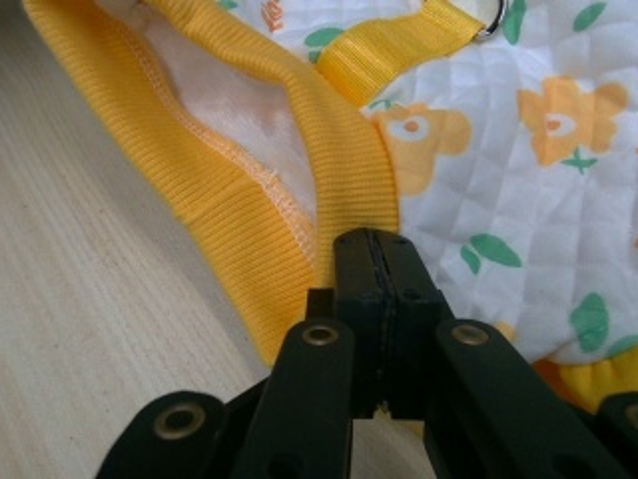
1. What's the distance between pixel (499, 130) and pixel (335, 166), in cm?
Just about 5.0cm.
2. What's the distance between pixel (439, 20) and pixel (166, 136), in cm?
Just about 8.7cm.
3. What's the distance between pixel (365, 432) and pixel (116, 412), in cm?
Just about 6.9cm.
